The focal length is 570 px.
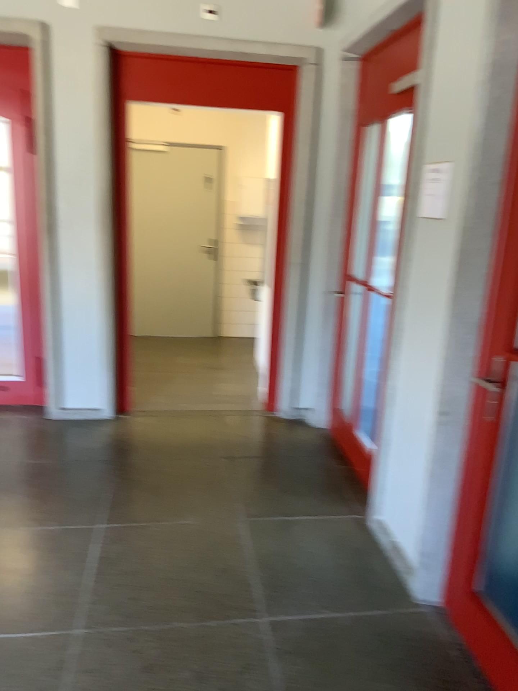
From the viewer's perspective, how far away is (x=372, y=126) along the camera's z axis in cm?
319

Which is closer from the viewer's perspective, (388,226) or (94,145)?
(388,226)

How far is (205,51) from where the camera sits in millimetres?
3533

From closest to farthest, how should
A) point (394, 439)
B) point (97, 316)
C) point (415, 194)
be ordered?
point (415, 194)
point (394, 439)
point (97, 316)

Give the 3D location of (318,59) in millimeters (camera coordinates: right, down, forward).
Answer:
(383, -1762, 3625)

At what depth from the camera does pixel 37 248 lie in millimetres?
3883

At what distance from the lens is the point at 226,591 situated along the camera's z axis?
230 centimetres

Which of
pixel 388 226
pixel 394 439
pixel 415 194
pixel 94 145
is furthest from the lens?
pixel 94 145

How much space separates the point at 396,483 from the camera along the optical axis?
8.60 feet

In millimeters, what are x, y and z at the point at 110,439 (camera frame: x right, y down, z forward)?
(-933, 646, 3627)

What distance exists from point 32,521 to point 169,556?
0.72m

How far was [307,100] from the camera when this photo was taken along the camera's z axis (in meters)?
3.71

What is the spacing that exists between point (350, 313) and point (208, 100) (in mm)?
1636

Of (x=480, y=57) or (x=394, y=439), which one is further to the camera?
(x=394, y=439)

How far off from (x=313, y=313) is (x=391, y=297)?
3.74ft

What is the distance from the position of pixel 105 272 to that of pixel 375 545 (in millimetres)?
2391

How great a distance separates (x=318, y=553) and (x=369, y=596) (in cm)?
33

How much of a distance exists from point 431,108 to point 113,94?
215cm

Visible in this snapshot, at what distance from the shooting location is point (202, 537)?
2.65 meters

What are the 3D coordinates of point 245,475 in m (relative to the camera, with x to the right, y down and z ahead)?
(-0.07, 0.78, 3.27)

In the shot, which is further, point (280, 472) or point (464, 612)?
point (280, 472)

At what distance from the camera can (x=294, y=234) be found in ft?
12.9

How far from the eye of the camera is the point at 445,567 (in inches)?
87.0
